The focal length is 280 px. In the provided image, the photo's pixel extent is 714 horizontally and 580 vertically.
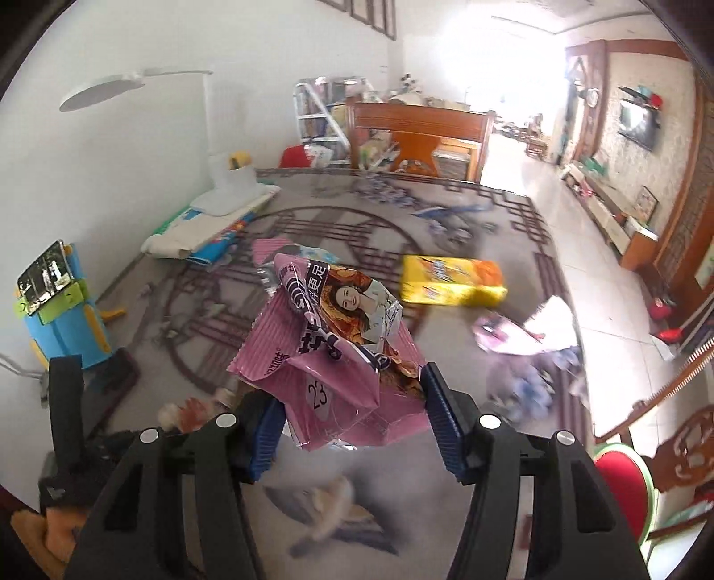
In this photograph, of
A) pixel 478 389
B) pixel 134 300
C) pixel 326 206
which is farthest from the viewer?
pixel 326 206

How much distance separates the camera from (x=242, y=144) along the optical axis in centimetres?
78.2

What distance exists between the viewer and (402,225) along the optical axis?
0.489 meters

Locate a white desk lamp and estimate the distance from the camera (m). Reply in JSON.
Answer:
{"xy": [209, 111], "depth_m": 0.479}

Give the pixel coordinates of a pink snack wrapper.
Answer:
[334, 348]

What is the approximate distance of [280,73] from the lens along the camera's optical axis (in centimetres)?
79.0

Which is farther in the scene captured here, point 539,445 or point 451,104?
point 451,104

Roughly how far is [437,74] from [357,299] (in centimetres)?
389.7

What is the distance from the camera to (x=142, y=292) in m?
0.406

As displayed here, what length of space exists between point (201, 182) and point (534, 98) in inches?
211.49

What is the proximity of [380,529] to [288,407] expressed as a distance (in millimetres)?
182

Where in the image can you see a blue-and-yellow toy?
[62, 312]

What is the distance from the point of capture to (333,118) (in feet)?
3.165

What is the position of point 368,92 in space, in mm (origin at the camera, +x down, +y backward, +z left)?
(-1359, -1407, -72)

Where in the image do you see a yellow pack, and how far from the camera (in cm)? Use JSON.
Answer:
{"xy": [450, 281], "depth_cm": 33.0}

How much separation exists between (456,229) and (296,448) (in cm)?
44.0

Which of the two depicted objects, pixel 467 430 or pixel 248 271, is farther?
pixel 248 271

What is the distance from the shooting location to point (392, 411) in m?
0.104

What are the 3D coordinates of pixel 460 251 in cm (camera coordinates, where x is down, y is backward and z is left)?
(-8.2, -42.9, -17.1)

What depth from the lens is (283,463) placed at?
22.1cm

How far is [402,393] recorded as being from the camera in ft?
0.342
